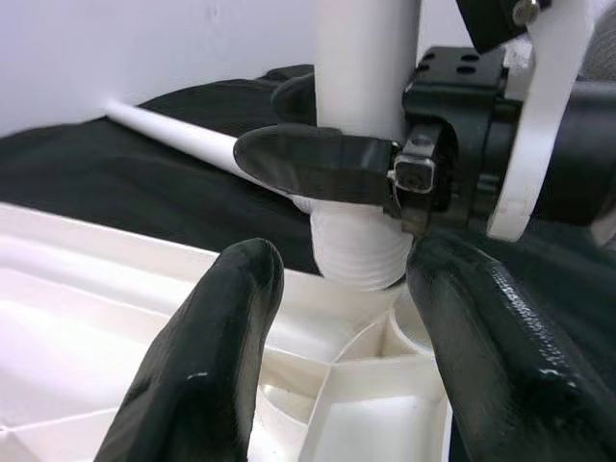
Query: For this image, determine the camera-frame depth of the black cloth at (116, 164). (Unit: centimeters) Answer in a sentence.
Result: Looking through the camera, the black cloth at (116, 164) is about 42.7 cm away.
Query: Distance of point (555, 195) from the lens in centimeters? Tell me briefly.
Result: In camera coordinates, point (555, 195) has a depth of 11.6 cm.
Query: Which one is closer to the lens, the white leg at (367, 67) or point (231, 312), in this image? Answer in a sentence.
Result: Comparing how far the white leg at (367, 67) and point (231, 312) are from the camera, the nearer is point (231, 312).
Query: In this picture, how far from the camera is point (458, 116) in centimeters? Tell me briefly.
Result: Along the camera's viewing axis, point (458, 116) is 11.9 cm out.
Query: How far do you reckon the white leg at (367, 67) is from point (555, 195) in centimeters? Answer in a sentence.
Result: The vector from the white leg at (367, 67) to point (555, 195) has a length of 7.0 cm.
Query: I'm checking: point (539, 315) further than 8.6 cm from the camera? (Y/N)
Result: N
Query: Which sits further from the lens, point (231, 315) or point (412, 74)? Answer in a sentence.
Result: Between point (412, 74) and point (231, 315), the one lying at greater depth is point (412, 74).
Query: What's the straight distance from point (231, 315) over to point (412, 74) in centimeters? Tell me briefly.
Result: From point (231, 315) to point (412, 74) it is 10.5 cm.
